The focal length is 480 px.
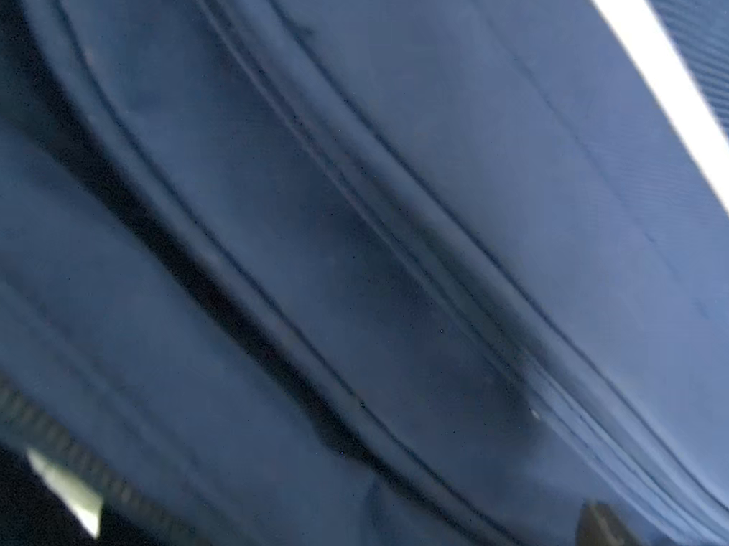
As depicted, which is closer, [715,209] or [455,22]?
[455,22]

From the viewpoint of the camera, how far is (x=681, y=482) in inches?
4.08

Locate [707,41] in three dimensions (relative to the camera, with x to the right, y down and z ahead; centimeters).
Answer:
(6.6, -4.2, 8.3)

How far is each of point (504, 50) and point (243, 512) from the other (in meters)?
0.079

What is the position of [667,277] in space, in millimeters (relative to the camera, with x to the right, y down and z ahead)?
(63, 1, 93)

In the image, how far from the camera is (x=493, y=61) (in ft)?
0.244

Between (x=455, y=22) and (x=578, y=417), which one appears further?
(x=578, y=417)

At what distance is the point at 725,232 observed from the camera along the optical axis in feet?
0.312

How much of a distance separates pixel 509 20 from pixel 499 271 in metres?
0.039

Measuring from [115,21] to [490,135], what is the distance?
56 millimetres

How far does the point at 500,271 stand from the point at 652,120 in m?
0.039

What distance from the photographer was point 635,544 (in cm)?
7.6

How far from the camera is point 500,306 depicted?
0.087 meters

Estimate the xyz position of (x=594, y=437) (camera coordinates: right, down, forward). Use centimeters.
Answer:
(5.0, 3.3, 10.1)

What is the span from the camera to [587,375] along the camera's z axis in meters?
0.092

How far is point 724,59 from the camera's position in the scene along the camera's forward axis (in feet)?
0.280

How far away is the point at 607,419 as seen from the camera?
0.319 feet

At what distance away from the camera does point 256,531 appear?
3.08 inches

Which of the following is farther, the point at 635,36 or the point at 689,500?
the point at 689,500

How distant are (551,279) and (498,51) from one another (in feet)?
0.128
